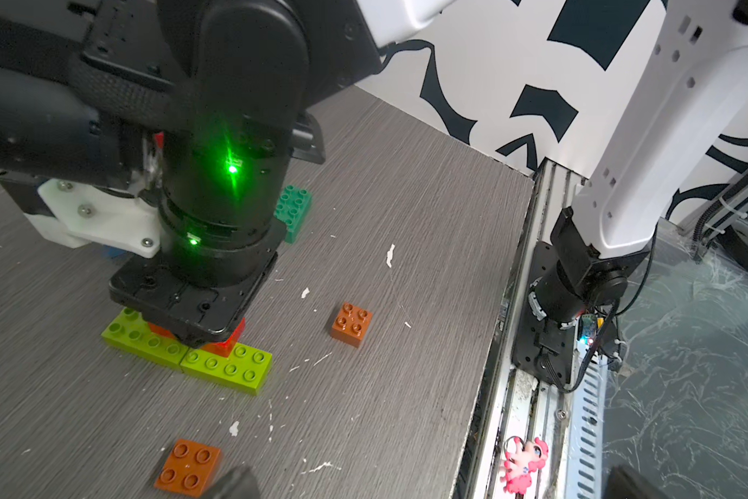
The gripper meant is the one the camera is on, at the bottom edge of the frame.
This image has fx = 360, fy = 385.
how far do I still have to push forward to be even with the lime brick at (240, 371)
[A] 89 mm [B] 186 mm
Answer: [B] 186 mm
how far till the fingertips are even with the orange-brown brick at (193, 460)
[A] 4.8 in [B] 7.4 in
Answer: [A] 4.8 in
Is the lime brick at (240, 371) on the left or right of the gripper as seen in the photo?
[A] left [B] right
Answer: [A] left
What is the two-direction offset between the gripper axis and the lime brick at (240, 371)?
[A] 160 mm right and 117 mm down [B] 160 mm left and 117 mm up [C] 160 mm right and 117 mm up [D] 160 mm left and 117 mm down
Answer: [D] 160 mm left and 117 mm down
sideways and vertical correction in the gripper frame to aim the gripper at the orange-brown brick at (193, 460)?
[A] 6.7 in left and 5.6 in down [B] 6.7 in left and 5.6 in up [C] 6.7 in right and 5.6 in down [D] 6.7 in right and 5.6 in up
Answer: [A] 6.7 in left and 5.6 in down
